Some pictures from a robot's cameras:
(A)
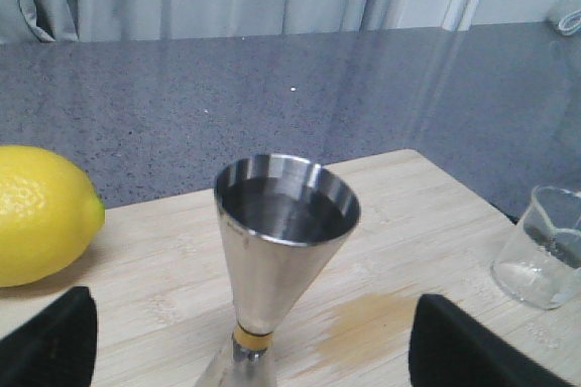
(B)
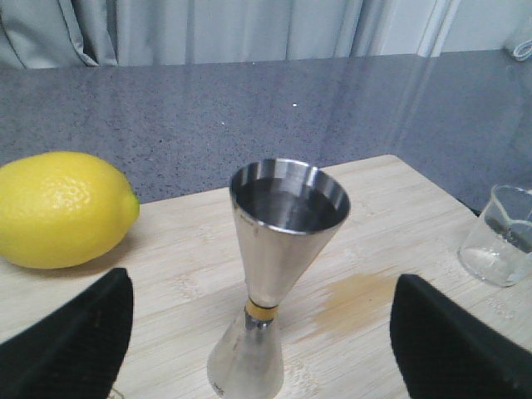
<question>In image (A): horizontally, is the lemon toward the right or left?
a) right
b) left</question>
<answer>b)</answer>
